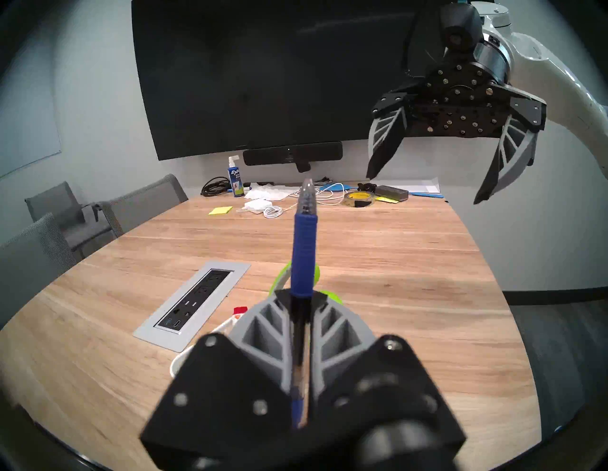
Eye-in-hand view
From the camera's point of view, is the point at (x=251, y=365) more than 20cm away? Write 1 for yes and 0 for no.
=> 0
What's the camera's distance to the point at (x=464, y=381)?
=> ~24.2cm
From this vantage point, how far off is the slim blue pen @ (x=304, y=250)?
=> ~10.2cm
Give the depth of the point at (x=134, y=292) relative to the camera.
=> ~47.5cm
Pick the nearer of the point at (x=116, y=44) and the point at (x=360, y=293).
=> the point at (x=360, y=293)
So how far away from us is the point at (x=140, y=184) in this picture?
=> ~151.1cm
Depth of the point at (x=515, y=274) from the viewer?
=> ~110.7cm
